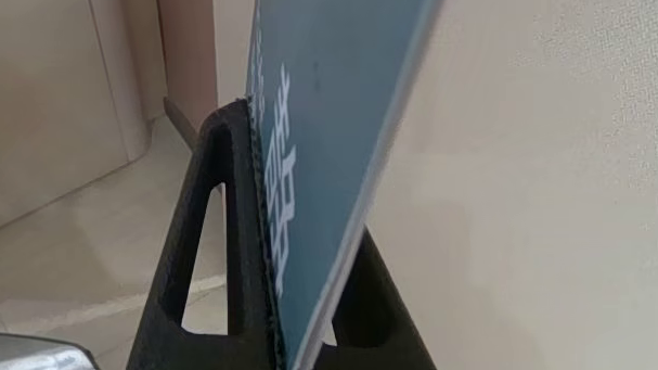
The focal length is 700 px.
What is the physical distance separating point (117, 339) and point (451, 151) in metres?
0.714

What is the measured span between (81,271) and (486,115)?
2.644 ft

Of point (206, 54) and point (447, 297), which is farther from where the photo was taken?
point (206, 54)

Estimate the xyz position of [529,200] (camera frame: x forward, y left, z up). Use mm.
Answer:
(380, -98, -7)

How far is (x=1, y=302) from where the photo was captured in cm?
98.0

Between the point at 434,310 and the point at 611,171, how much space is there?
24.0 cm

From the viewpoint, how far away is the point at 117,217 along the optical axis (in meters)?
1.063

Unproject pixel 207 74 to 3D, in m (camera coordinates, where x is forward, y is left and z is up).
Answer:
(0.908, 0.161, 0.145)

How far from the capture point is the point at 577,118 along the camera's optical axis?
323mm

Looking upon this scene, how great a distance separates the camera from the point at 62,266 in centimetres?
101.7

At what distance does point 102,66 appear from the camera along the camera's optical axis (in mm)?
935

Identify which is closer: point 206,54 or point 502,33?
point 502,33

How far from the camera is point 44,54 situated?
855 millimetres

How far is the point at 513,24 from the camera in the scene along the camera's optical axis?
1.048ft

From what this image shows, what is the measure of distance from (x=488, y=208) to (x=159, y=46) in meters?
0.693

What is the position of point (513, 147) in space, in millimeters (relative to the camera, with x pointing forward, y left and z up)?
(365, -87, 19)

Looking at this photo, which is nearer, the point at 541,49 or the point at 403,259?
the point at 541,49

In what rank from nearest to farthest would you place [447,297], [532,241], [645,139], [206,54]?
[645,139]
[532,241]
[447,297]
[206,54]

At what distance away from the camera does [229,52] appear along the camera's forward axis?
1.901 feet

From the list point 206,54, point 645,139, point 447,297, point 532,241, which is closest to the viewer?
point 645,139

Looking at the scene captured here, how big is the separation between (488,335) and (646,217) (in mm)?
192

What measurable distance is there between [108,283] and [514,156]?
2.567ft

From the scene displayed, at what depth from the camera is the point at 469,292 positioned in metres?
0.484
